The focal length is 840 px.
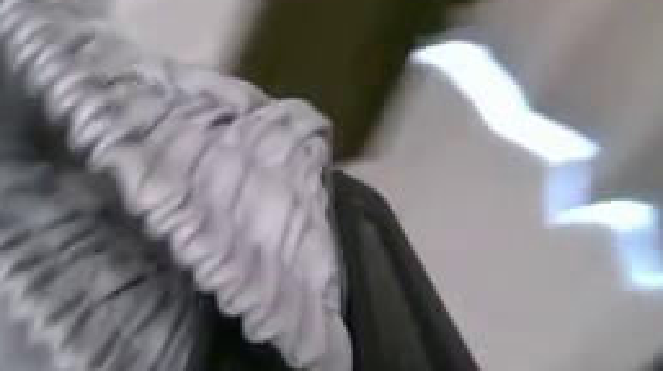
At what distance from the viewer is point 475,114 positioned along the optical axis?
1.508 metres

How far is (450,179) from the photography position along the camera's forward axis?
4.632 ft

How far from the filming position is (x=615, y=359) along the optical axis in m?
1.324

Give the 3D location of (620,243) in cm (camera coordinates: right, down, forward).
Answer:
(47.5, 9.8, 144.9)

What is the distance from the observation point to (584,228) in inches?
56.93

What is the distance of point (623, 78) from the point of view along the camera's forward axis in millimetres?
1376

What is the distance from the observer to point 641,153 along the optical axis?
1393mm

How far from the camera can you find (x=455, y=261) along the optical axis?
1326mm

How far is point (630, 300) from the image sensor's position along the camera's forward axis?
139.5 centimetres

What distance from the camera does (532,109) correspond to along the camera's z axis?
4.961ft

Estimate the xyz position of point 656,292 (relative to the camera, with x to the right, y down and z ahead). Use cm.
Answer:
(52.3, 17.5, 141.8)

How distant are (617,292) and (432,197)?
0.334 m

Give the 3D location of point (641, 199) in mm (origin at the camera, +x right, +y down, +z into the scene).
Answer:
(505, 24, 1444)

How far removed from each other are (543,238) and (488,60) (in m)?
0.339
